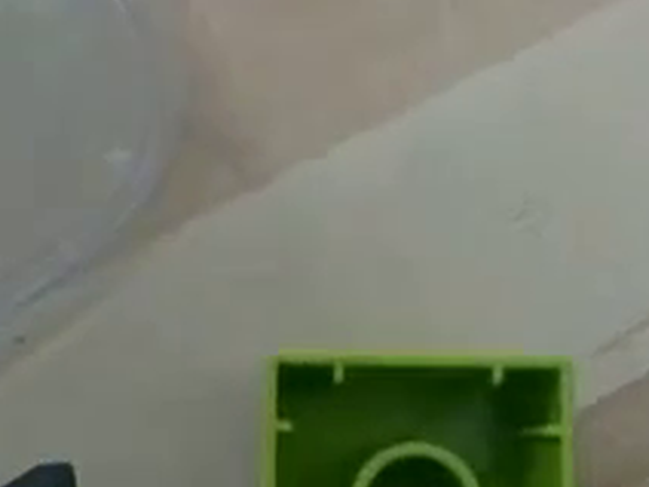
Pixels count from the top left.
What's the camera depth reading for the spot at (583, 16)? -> 13.3 cm
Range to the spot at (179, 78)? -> 12.9 cm
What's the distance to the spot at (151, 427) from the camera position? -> 11.9 cm
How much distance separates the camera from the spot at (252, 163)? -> 12.7 cm
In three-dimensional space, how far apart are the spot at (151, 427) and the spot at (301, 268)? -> 2.7 cm
